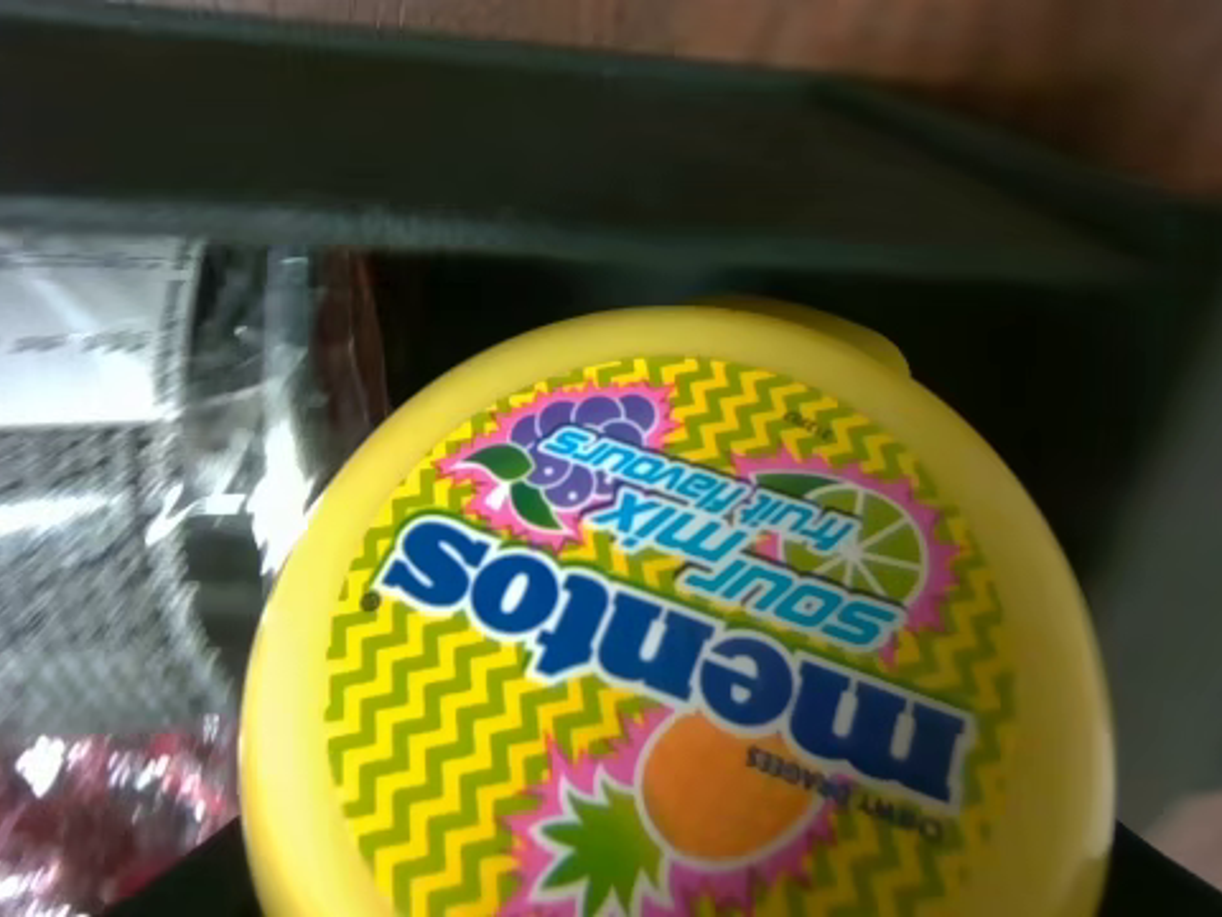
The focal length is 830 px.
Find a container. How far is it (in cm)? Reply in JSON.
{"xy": [678, 658], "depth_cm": 6.2}
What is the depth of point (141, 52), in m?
0.104
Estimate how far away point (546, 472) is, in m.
0.071
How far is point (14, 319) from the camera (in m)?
0.079
